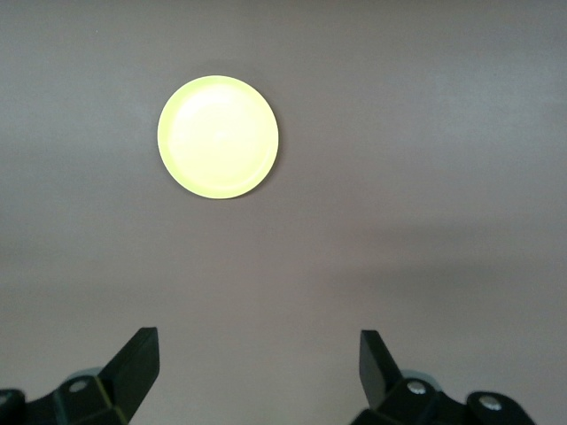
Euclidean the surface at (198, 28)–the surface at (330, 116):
23.9 cm
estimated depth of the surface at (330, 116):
53.3 cm
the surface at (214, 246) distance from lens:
56.4 cm
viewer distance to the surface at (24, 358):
59.5 cm
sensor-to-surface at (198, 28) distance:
51.2 cm
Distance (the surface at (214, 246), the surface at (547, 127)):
56.2 cm
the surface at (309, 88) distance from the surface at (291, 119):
5.5 cm
